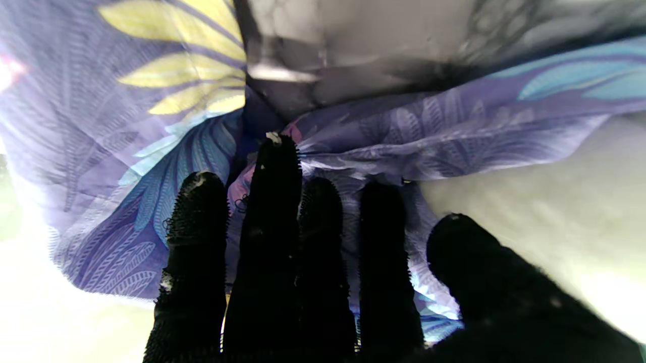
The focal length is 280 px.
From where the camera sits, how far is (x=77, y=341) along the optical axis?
49.9 centimetres

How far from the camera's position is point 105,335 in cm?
51.1

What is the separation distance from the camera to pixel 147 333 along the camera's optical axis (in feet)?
1.729

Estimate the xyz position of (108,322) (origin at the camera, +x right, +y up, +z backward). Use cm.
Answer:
(-39.5, -26.3, -51.6)

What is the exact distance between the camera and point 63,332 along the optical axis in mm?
497

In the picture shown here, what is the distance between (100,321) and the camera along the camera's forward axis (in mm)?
514

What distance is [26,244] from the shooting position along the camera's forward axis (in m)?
0.489

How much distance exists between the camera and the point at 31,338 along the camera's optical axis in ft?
1.585

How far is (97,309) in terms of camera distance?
0.515m

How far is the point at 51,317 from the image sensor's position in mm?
495

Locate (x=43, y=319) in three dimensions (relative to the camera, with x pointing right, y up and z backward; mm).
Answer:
(-497, -247, -491)
